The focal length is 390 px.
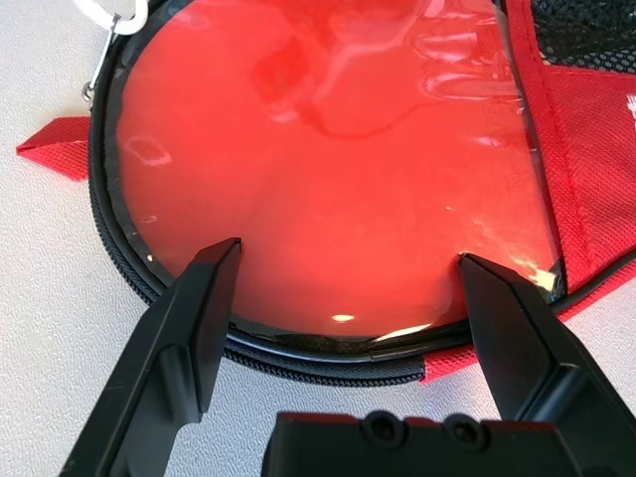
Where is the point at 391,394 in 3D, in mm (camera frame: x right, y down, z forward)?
(26, 55, 142)

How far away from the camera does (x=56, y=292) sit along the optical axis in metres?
0.157

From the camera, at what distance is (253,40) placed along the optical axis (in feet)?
0.528

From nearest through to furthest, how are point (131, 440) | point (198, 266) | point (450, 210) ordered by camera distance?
1. point (131, 440)
2. point (198, 266)
3. point (450, 210)

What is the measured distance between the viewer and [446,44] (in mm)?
171

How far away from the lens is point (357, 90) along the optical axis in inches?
6.14

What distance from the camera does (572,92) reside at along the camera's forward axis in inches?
6.49

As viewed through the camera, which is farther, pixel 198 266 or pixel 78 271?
pixel 78 271

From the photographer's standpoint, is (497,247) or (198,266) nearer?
(198,266)

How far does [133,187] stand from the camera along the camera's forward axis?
0.140 metres

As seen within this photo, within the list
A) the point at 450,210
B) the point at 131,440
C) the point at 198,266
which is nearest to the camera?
the point at 131,440

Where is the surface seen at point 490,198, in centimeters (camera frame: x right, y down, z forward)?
(6.6, -1.7, 14.9)

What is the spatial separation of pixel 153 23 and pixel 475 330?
0.173 metres

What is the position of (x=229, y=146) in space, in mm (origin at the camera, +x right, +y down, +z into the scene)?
(-33, -36, 147)

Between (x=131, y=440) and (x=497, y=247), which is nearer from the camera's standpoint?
(x=131, y=440)

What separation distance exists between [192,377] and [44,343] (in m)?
0.106

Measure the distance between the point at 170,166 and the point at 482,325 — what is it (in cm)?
11.7

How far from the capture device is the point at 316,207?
138mm

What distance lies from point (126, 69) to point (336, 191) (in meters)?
0.099

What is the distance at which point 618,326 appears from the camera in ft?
0.489

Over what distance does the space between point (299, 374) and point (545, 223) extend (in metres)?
0.106

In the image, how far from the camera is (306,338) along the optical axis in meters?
0.121

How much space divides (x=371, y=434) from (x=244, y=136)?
11.9cm
